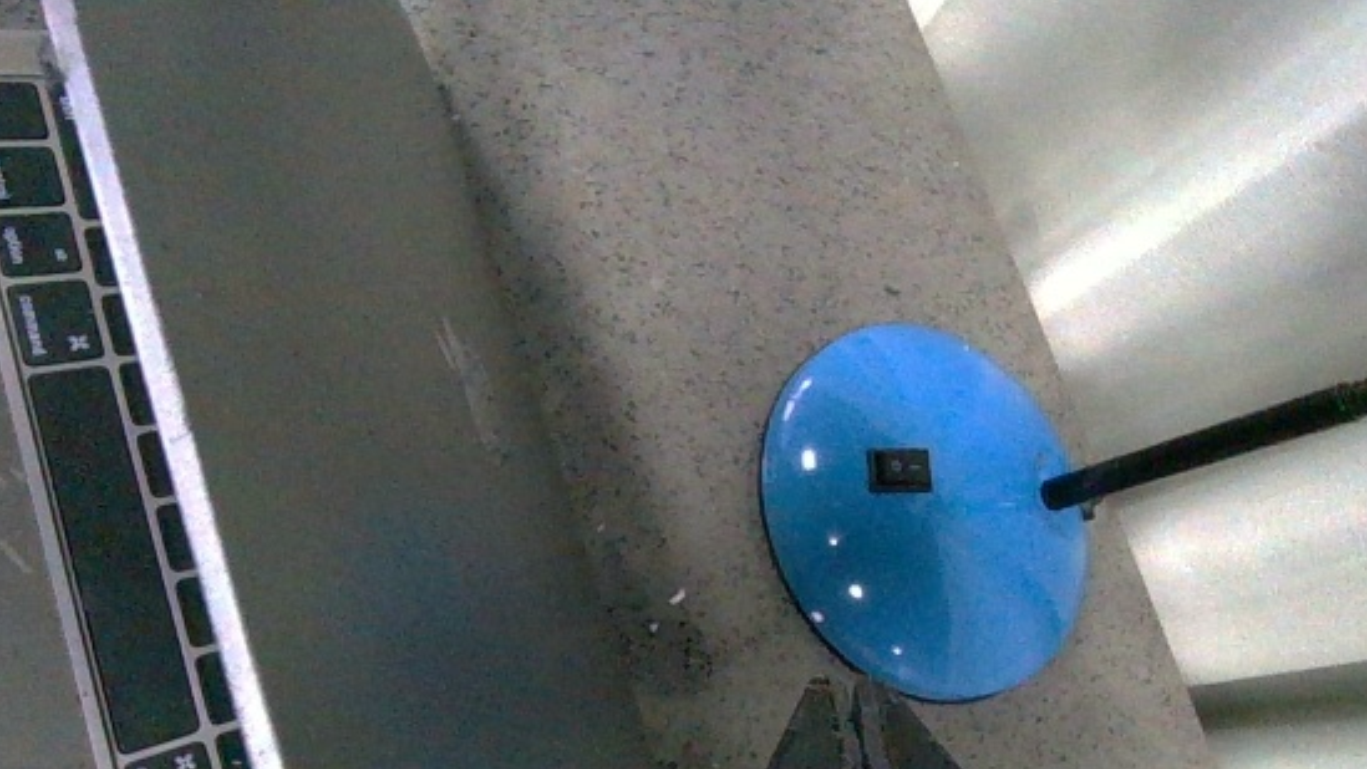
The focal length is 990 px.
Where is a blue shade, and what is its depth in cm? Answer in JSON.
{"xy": [947, 588], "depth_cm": 33.7}
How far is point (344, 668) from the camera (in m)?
0.095
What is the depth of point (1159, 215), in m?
0.383
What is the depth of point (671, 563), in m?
0.313
